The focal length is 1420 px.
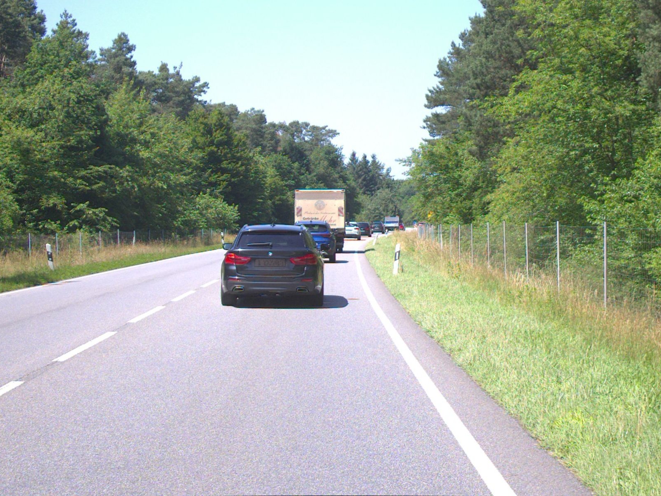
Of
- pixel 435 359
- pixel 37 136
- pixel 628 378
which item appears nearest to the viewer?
pixel 628 378

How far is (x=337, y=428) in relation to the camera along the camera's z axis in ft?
34.2

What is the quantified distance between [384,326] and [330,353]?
13.2 feet

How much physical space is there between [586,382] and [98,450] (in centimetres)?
484

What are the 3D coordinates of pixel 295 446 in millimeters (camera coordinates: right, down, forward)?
(-242, 1344, 9659)

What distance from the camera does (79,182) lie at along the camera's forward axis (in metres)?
75.8

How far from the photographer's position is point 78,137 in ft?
252

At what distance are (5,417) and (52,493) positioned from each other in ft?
10.4

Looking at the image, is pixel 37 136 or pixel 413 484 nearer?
pixel 413 484

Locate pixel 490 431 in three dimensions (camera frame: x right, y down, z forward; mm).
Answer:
(1185, 1351, 10504)

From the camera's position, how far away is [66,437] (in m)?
9.89

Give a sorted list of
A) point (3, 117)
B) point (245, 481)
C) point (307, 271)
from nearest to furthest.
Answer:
point (245, 481)
point (307, 271)
point (3, 117)

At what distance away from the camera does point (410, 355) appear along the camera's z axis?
1620 centimetres

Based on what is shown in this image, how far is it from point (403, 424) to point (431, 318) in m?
11.2

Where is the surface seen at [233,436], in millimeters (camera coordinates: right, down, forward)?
(-688, 1331, 10062)

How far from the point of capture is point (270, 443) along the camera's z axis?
9.70 meters

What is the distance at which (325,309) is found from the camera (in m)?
24.6

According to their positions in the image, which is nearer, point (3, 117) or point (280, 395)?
point (280, 395)

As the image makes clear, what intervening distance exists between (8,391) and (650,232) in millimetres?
21112

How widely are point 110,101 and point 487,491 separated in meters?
73.3

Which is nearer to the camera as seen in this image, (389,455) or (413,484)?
(413,484)

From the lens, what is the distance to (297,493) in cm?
800

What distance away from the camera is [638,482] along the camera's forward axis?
7.72 m
